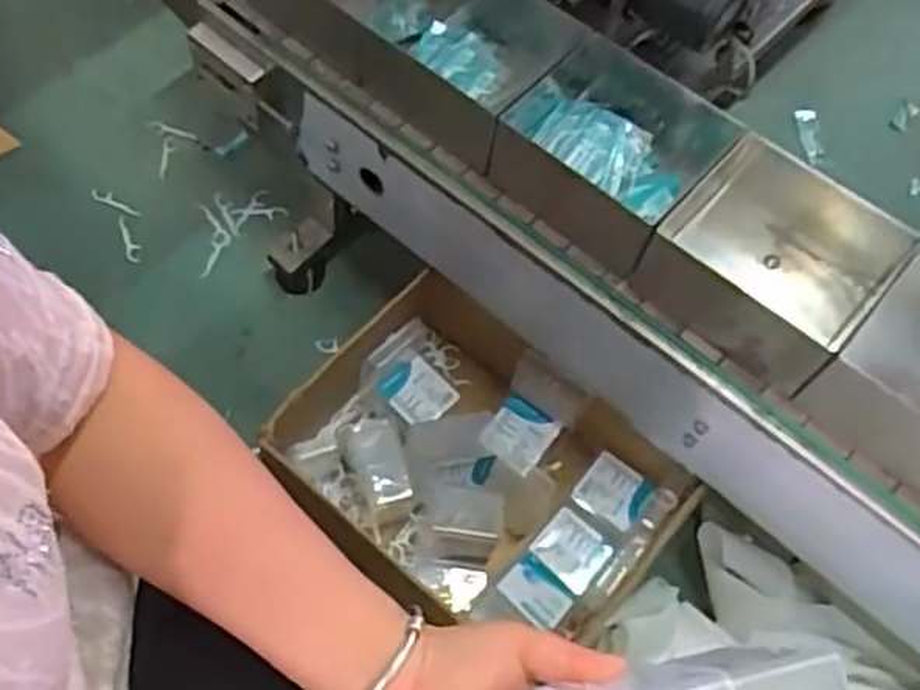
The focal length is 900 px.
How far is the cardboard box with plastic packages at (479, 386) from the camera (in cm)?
88.7
